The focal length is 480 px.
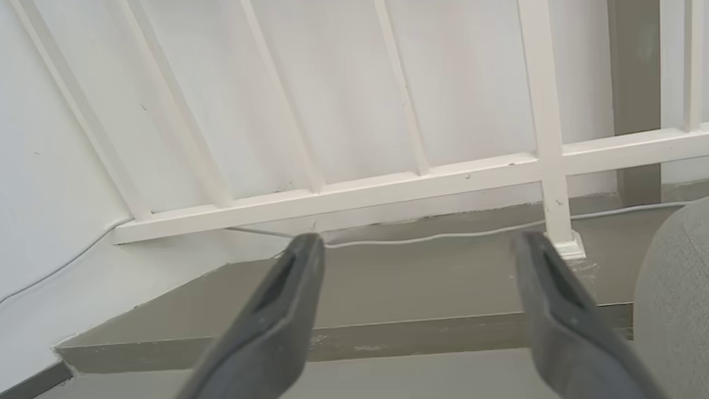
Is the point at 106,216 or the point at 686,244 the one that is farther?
the point at 106,216

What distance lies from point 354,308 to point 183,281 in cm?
48.0

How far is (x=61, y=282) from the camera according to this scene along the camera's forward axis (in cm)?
100.4

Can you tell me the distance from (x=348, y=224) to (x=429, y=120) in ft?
1.051

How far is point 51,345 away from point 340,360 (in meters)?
0.628

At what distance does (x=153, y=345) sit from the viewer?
3.111ft

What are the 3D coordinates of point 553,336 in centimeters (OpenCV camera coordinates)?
(3.5, 2.4, 8.0)

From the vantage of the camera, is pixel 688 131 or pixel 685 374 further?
pixel 688 131

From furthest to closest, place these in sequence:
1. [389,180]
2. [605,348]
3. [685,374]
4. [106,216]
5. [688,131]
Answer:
1. [106,216]
2. [389,180]
3. [688,131]
4. [685,374]
5. [605,348]

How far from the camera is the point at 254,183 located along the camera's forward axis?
3.875 ft

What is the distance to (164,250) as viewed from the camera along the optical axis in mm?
1082

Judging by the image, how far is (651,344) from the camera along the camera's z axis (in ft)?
1.314

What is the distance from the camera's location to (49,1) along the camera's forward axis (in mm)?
872

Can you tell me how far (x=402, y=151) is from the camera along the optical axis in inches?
41.21

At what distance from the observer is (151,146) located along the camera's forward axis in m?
1.016

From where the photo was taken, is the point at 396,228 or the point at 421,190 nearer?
the point at 421,190

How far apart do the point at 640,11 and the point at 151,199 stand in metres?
0.991

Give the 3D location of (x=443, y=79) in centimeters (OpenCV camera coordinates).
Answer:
(18.0, -24.0, 96.0)

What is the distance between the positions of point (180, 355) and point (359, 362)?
1.191 ft

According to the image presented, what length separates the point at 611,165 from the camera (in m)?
0.692

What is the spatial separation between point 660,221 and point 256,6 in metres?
0.753

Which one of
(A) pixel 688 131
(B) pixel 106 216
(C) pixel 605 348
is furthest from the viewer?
(B) pixel 106 216

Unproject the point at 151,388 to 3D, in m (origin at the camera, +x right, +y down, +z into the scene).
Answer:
(-0.383, 0.360, 0.933)
